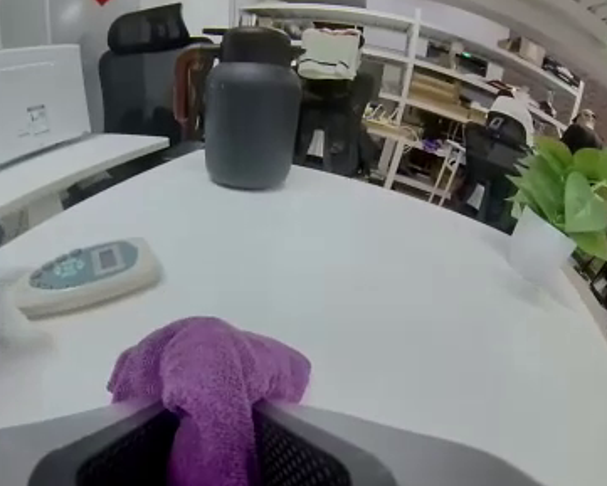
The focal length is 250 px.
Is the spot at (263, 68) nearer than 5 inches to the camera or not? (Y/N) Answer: N.
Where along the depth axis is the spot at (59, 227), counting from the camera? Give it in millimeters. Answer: Around 204 millimeters.
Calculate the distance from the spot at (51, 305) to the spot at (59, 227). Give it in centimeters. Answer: My estimate is 15.5 centimeters.
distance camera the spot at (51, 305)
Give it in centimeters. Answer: 11.3 centimeters.
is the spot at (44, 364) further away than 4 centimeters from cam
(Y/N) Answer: Y.
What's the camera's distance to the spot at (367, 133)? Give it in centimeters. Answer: Close to 162.7 centimeters.
